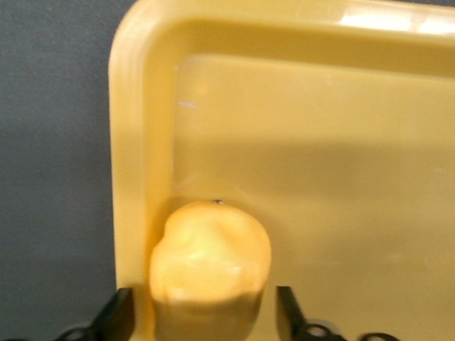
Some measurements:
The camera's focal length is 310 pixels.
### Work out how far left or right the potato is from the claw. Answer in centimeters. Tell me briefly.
Best guess: 0.3 cm to the right.

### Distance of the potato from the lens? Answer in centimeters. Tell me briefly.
Looks like 13.6 cm.

